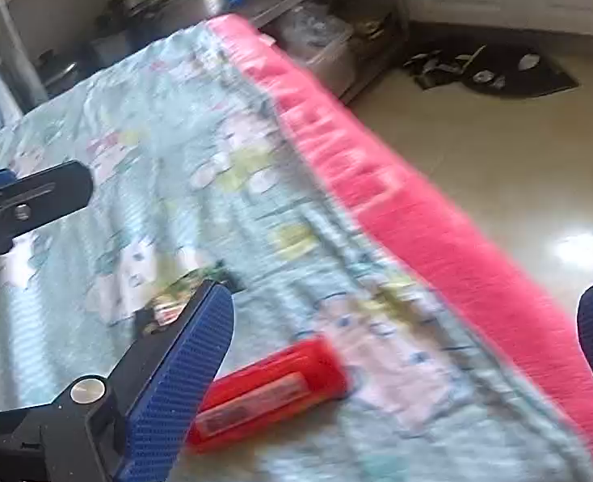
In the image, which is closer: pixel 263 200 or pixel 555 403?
pixel 555 403

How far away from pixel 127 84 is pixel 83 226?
11.54 inches

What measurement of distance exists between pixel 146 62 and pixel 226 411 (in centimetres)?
60.2

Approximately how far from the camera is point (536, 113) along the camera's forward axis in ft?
3.889

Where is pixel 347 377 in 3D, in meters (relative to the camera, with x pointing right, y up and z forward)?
(0.024, -0.071, 0.250)

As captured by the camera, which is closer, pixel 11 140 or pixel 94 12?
pixel 11 140

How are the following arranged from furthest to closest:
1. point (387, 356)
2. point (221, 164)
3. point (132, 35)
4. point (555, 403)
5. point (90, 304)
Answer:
point (132, 35) > point (221, 164) > point (90, 304) > point (387, 356) > point (555, 403)

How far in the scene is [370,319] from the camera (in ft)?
0.879

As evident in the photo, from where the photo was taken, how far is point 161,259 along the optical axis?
36.4 centimetres

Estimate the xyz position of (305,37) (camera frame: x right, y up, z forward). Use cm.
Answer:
(1.2, 54.4, 126.5)

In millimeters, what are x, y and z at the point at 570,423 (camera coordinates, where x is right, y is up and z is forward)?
(114, -86, 185)

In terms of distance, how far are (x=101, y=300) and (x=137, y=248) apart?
52 mm

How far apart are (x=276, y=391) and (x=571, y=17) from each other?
143.5cm

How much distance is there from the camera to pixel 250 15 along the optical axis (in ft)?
3.848

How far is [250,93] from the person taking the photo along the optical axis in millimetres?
487

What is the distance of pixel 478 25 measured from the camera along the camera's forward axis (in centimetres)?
142.7

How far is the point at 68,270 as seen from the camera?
0.397 metres

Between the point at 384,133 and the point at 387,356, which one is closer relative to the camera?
the point at 387,356

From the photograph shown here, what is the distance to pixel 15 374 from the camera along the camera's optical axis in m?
0.319

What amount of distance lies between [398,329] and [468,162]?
1.001 metres

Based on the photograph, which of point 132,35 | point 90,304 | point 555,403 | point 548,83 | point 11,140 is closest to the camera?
point 555,403

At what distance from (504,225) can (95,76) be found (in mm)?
848

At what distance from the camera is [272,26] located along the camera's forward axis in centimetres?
125.0
